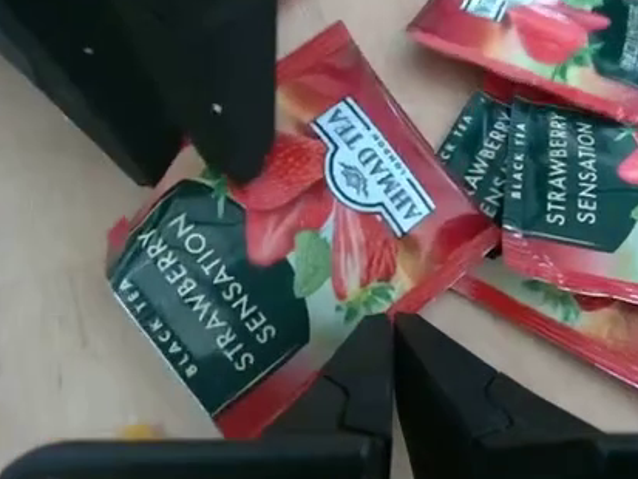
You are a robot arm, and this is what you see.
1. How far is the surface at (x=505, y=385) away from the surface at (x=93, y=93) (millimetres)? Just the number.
97
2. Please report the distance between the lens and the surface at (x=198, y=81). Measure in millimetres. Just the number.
103
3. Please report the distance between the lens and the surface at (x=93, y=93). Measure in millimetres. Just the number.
107
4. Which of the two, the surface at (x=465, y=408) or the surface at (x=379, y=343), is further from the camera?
surface at (x=379, y=343)
